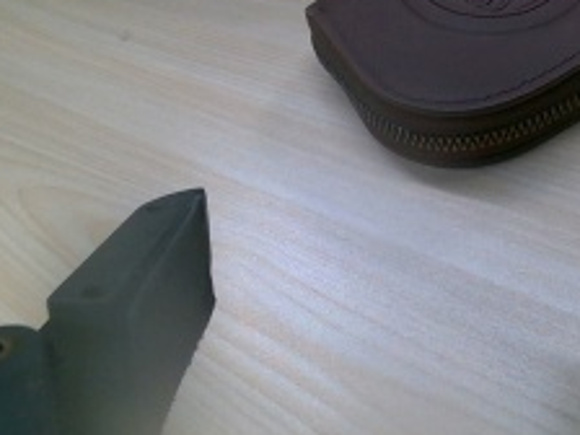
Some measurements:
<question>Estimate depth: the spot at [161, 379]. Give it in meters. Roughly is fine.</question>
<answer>0.08 m</answer>
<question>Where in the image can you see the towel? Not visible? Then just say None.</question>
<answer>None</answer>
